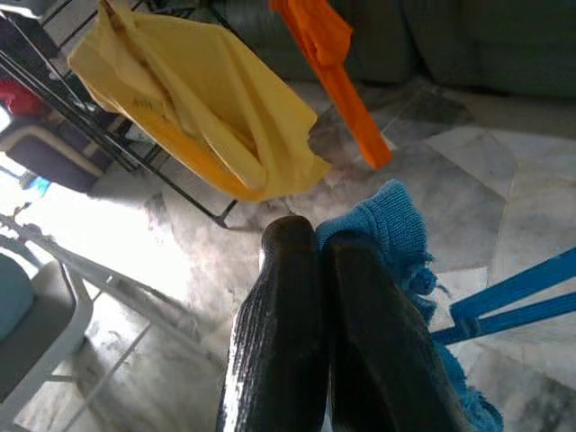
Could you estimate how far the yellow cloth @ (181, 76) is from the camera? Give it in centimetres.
69.3 cm.
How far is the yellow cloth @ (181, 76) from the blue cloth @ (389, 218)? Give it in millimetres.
696 mm.
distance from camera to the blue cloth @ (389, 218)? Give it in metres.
0.094 m.
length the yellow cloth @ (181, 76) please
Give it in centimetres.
52.9 cm.
